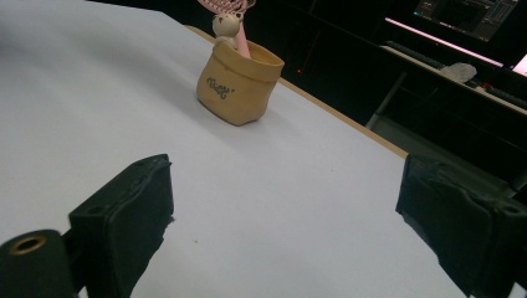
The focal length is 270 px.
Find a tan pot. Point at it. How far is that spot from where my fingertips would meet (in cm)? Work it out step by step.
Where the fingertips would meet: at (284, 164), depth ≈ 11.2 cm
Tan pot: at (239, 78), depth ≈ 27.5 cm
Ahead = object depth − fingertip depth = 27.5 − 11.2 = 16.3 cm
Right of the fingertips ≈ -3.3 cm
Down from the fingertips ≈ -7.8 cm
Total distance = √(ahead² + right² + down²) = √(16.3² + (-3.3)² + (-7.8)²) = 18.4 cm
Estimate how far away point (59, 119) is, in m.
0.211
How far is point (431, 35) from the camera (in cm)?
137.3
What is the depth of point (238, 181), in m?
0.229
